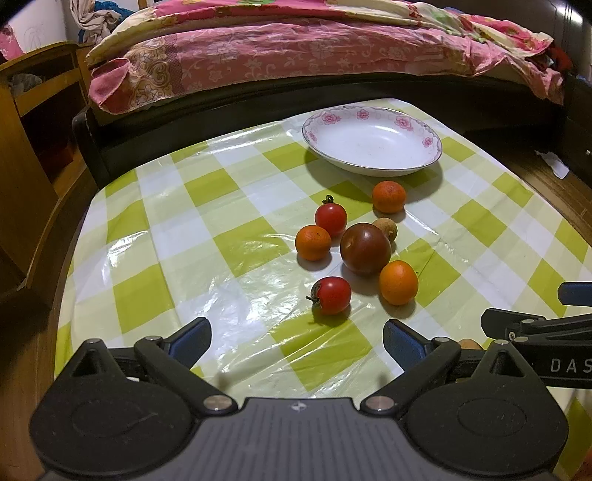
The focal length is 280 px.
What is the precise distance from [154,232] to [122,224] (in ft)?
0.175

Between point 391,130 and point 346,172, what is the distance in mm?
125

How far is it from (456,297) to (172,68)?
0.449 metres

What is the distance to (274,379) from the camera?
0.170 meters

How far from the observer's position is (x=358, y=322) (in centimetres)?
19.6

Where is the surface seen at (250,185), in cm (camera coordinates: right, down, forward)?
(-5.4, -8.1, 30.7)

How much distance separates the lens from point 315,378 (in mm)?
170

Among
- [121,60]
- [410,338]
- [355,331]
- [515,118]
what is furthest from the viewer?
[515,118]

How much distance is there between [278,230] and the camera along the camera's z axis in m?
0.261

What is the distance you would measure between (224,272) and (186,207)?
0.357ft

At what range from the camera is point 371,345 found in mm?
184

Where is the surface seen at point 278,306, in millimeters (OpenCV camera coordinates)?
(-15, 38, 207)

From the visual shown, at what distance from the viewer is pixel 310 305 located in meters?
0.207

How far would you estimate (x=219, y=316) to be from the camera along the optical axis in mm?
202

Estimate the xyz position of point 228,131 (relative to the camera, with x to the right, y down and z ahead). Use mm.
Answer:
(-108, -192, 384)

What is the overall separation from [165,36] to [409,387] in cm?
48.7

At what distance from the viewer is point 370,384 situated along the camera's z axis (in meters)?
0.165

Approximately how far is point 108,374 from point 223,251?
189 millimetres

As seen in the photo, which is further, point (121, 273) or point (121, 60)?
point (121, 60)

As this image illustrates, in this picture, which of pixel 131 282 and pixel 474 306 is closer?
pixel 474 306

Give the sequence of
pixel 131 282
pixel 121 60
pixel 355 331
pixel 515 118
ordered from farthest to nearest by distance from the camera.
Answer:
pixel 515 118 > pixel 121 60 > pixel 131 282 > pixel 355 331

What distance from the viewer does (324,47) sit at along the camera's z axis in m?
0.356
